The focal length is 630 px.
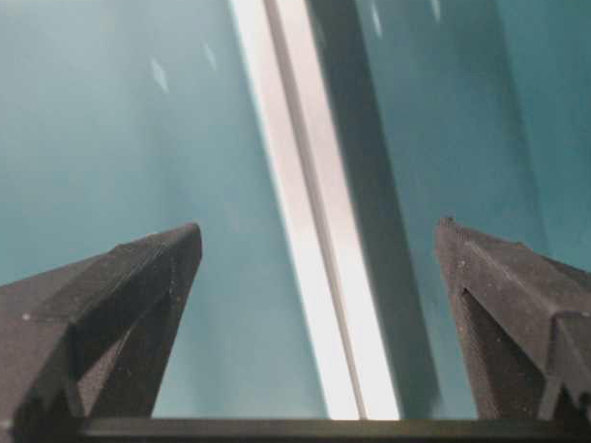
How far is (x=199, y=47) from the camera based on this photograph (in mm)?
304

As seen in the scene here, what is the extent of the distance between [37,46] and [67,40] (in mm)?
17

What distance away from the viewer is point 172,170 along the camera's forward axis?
0.324 meters

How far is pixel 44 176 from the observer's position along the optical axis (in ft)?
1.079

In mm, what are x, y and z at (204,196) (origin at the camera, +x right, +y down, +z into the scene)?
(-47, -13, 323)

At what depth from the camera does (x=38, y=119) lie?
12.77 inches

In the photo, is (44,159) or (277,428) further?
(44,159)

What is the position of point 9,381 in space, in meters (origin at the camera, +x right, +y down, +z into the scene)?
(-0.035, 0.020, 0.078)

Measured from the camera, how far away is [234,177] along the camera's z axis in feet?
1.040

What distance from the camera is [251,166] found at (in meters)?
0.313

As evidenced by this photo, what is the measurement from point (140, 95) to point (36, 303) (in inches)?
9.12

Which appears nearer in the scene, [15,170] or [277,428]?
[277,428]

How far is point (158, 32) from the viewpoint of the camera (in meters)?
0.308

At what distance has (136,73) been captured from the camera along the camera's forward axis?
31.3 centimetres

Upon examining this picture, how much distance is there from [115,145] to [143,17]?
6.5 cm

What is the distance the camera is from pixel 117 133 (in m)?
0.322

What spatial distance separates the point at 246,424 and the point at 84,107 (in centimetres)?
27.4

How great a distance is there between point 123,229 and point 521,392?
0.250 m

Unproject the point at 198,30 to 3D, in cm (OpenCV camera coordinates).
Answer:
(-4.6, -9.2, 30.3)

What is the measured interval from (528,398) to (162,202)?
0.239 meters

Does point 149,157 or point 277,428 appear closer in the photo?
point 277,428
